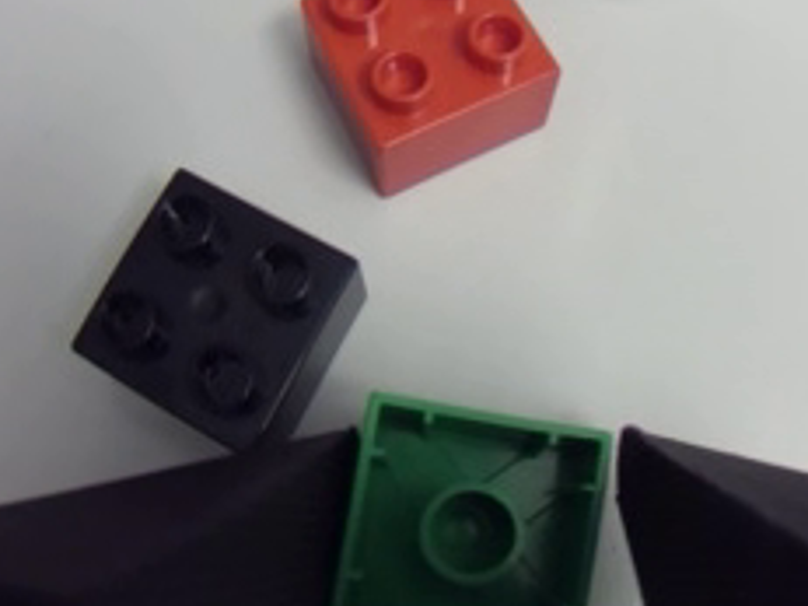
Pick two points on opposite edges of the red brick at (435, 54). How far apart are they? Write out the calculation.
Actual span ≈ 3.2 cm
Opposite edges: (335, 100), (523, 15)
Span in the image = sqrt((523 - 335)^2 + (100 - 15)^2) = 206 px
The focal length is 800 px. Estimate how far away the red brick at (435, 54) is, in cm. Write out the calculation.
Depth = focal length * actual span / span in the image = 800 * 3.2 / 206 = 12.4 cm
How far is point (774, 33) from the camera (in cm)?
15.2
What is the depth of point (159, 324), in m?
0.102
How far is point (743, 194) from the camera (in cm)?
13.9
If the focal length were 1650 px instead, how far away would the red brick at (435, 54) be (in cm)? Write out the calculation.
Depth = focal length * actual span / span in the image = 1650 * 3.2 / 206 = 25.6 cm
